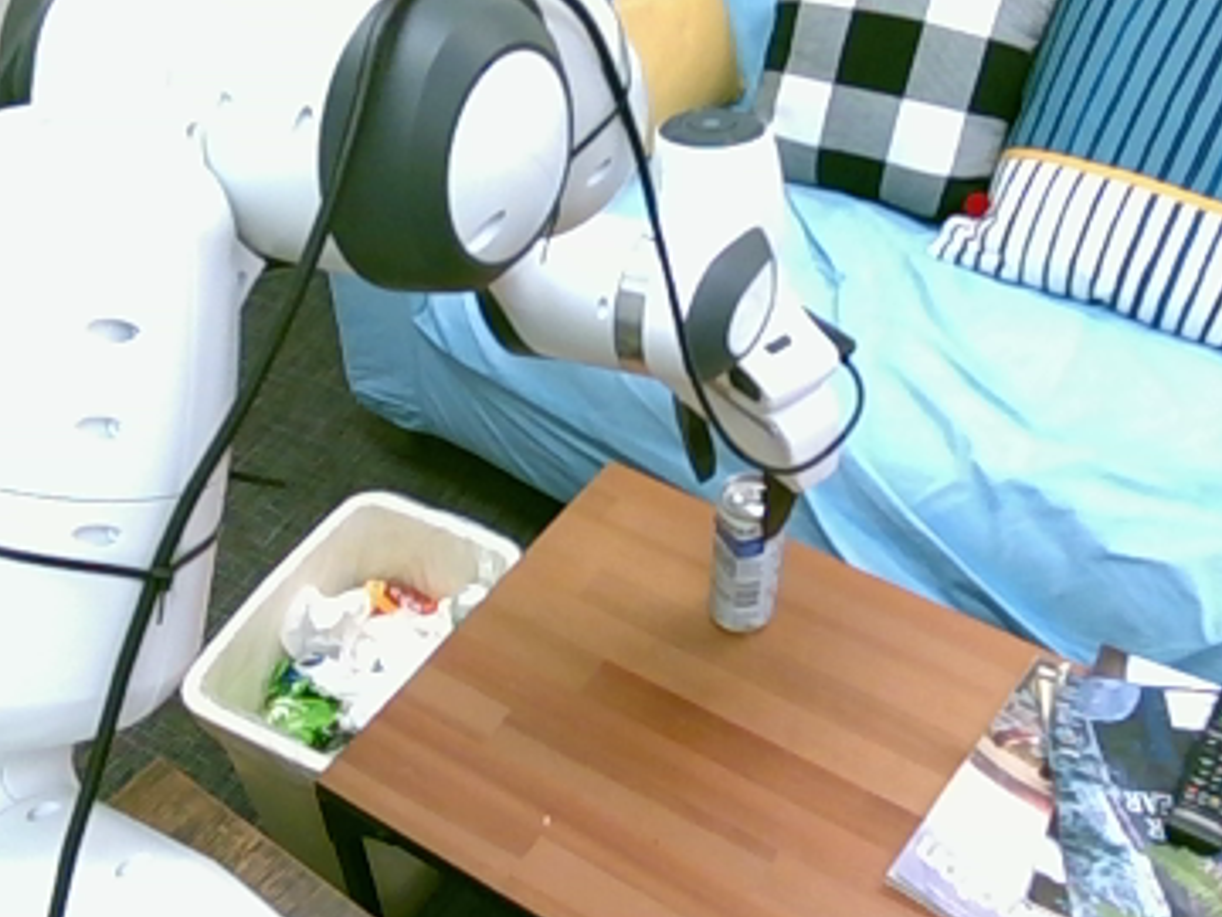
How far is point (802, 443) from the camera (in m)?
0.929
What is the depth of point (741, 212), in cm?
83.0
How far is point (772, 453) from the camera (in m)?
0.966
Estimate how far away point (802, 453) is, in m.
0.934
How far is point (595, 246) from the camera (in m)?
0.825
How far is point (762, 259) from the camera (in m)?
0.824
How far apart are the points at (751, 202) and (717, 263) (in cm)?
6.3
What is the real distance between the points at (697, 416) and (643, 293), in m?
0.271
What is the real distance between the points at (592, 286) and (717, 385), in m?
0.199
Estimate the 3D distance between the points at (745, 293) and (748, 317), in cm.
2.3
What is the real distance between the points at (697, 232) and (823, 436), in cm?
19.6
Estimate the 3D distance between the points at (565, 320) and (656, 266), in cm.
6.8
